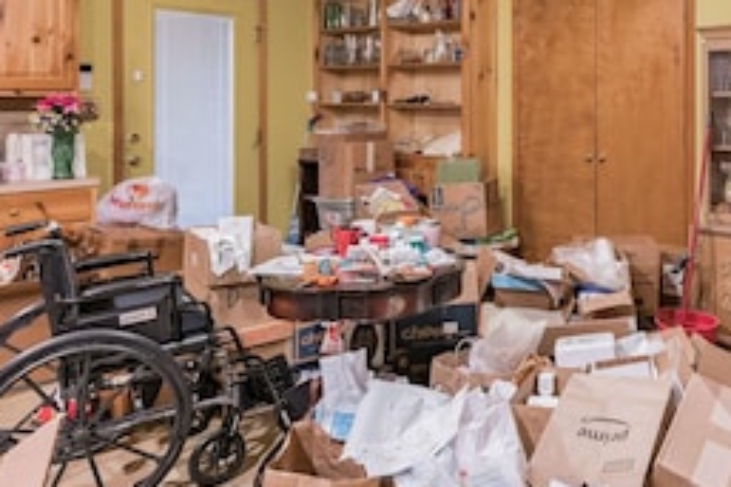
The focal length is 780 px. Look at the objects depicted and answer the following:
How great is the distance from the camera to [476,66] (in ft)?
16.3

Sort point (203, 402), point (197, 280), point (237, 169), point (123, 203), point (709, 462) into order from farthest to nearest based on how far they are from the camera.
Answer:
point (237, 169) > point (123, 203) > point (197, 280) > point (203, 402) > point (709, 462)

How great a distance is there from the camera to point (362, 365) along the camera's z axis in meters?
2.73

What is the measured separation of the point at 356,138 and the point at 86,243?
1784mm

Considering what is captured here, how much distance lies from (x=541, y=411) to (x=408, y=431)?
396 millimetres

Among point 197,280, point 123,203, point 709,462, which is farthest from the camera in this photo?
point 123,203

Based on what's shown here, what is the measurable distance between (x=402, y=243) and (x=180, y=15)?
3066 millimetres

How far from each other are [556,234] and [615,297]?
1304mm

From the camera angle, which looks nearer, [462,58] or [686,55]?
[686,55]

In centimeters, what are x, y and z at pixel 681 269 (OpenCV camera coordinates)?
(169, 15, 400)

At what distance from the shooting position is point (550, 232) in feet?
16.0

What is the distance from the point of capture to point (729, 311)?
377cm

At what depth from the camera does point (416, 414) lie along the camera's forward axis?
2.49m

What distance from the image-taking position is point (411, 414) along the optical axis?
249 cm

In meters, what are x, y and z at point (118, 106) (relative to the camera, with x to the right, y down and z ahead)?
(-1.40, -0.86, 5.12)

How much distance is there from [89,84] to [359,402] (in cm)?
320

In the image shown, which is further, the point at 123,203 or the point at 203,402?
the point at 123,203

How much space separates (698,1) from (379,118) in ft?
8.04

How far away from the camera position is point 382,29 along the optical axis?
17.7 ft

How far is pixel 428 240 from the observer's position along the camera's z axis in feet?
10.0

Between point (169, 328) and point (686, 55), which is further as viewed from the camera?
point (686, 55)

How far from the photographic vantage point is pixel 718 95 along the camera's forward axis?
3.81 metres

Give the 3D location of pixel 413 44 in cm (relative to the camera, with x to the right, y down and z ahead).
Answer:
(35, -139, 538)
